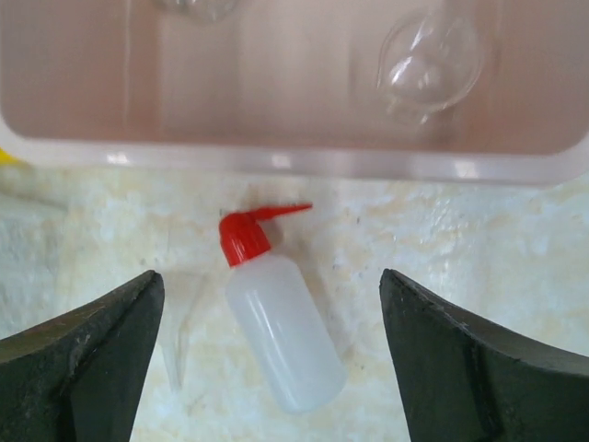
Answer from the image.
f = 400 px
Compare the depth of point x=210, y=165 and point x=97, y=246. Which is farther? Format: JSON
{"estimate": "point x=97, y=246"}
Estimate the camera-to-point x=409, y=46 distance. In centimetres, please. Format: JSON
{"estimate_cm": 28.6}
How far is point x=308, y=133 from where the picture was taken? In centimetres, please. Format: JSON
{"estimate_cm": 31.3}
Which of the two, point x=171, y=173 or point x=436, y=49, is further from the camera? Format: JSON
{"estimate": "point x=171, y=173"}
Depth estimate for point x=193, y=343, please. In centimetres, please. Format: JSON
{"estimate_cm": 34.2}
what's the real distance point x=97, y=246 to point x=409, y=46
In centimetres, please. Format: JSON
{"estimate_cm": 30.3}
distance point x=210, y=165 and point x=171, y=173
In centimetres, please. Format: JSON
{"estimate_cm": 16.9}
